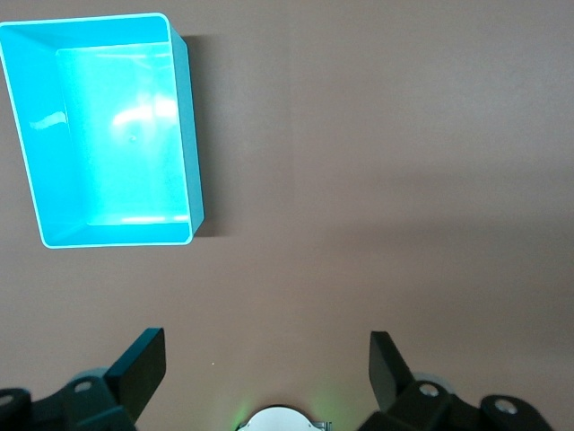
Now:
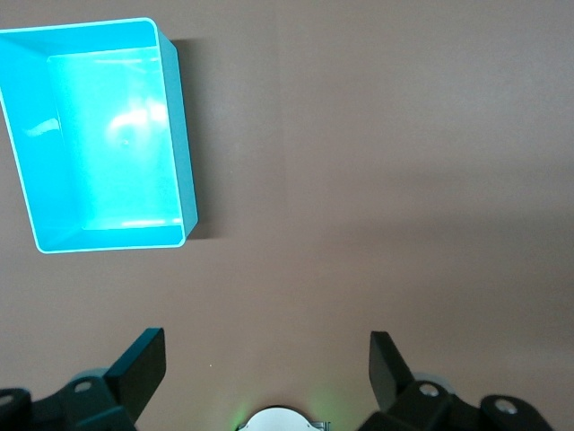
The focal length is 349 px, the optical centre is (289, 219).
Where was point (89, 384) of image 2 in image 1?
on the gripper
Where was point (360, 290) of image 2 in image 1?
[365, 291]
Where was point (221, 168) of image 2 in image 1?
[229, 166]
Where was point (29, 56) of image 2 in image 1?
[38, 48]
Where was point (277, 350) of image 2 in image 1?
[280, 350]
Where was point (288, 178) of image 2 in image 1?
[296, 177]
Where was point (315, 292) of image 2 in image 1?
[320, 292]
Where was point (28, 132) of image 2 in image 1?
[35, 125]
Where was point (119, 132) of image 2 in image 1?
[127, 127]
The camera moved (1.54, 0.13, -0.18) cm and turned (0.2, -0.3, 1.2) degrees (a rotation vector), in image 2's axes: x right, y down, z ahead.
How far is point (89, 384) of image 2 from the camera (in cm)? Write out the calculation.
Match in image 1: it moves with the camera, so can't triangulate
Estimated depth ≈ 10.8 cm
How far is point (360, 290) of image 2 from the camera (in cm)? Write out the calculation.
Match in image 1: (365, 291)
Lens distortion: small
Corrected for the turn = (365, 291) rotated by (-0.2, 0.3, -1.2) degrees = (368, 291)
Shift in x = 368 - 360 = 8 px, too small to triangulate
Estimated depth ≈ 64.5 cm
